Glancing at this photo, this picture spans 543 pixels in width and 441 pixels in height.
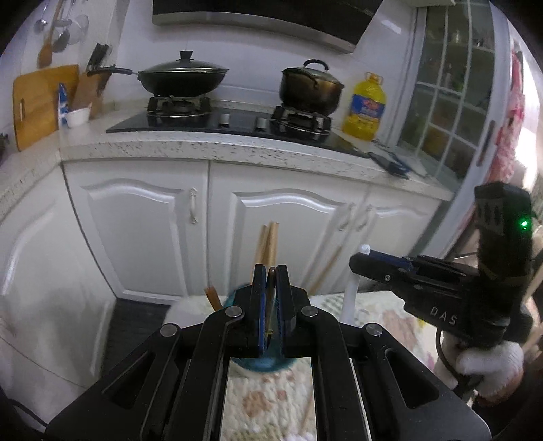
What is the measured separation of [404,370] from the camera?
0.05 metres

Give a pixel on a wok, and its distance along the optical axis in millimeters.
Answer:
[183,76], 465 millimeters

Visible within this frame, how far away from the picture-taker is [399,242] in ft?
2.50

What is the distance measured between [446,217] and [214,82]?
1.04 m

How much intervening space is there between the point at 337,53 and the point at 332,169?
29.77 inches

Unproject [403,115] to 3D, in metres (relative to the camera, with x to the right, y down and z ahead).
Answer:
(0.753, -0.593, 0.882)

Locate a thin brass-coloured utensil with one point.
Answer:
(270, 302)

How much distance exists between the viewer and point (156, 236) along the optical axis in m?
0.55

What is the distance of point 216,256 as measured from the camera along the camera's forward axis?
0.64m

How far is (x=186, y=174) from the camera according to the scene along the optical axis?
0.46m

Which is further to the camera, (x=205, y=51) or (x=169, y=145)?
(x=205, y=51)

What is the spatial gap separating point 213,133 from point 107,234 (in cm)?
46.1

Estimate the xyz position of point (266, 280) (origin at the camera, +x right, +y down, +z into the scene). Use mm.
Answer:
(-1, 33, 113)

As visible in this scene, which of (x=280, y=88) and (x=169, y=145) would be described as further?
(x=280, y=88)

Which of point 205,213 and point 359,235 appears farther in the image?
point 359,235

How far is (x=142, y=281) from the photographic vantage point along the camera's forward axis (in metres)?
0.68

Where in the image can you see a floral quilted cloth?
(268, 404)

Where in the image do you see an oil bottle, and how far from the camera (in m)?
[365,109], 0.788 m

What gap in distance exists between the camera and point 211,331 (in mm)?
69

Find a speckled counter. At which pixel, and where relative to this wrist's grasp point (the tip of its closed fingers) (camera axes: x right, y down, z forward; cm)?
[210,149], offset (-12.0, -18.6, 27.9)

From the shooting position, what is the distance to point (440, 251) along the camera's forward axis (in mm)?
685

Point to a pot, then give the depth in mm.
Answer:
(311, 87), 545 mm

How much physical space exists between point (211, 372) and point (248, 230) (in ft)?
1.79
